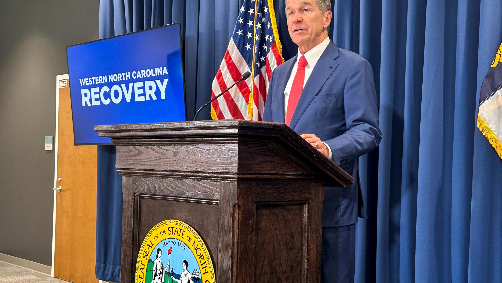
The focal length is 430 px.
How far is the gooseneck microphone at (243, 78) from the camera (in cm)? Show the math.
Edges: (193, 118), (250, 72)
Actual size across the line of sight ≈ 28.6 cm
Apparent size = √((250 - 193)² + (118 - 72)²) = 73 px
Distance = focal length × actual size / apparent size = 430 × 28.6 / 73 = 168.5 cm
